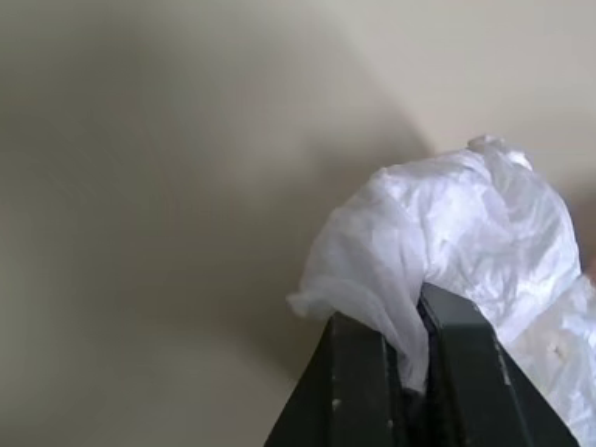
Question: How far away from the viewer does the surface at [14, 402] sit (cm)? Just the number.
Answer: 8.9

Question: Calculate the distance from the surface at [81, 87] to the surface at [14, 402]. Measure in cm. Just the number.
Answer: 5.3

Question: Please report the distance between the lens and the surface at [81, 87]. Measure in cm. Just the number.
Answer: 10.8

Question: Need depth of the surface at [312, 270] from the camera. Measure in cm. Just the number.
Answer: 8.9

